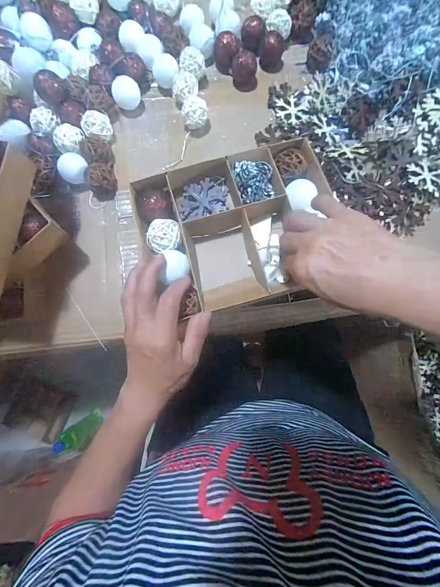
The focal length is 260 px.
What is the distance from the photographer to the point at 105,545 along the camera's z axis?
213 mm

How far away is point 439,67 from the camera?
1.134 ft

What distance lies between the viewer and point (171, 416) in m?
0.454

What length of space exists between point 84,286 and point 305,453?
0.322 meters

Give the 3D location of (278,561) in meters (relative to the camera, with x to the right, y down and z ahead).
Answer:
(0.039, 0.178, 0.172)

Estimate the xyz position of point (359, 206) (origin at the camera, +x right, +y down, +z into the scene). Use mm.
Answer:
(189, -118, 350)

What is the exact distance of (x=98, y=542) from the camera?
0.704 ft

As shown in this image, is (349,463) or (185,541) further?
(349,463)

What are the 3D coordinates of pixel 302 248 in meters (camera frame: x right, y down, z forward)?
(0.070, -0.038, 0.219)

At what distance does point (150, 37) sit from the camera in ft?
1.257

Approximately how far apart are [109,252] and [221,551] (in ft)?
1.097

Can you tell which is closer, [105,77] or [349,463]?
[349,463]

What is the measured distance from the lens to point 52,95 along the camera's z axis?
348 millimetres

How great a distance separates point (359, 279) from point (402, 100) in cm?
34.8

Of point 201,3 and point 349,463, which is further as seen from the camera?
point 201,3

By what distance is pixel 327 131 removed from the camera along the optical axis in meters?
0.369

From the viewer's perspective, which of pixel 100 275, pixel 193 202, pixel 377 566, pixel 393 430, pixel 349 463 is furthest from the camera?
pixel 393 430

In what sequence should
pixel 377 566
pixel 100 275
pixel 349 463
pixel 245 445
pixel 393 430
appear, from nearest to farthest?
1. pixel 377 566
2. pixel 349 463
3. pixel 245 445
4. pixel 100 275
5. pixel 393 430

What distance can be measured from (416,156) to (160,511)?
0.512 meters

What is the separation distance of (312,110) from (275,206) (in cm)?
19.0

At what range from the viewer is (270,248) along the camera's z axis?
298 mm

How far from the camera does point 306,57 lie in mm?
400

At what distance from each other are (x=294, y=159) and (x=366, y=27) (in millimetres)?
270
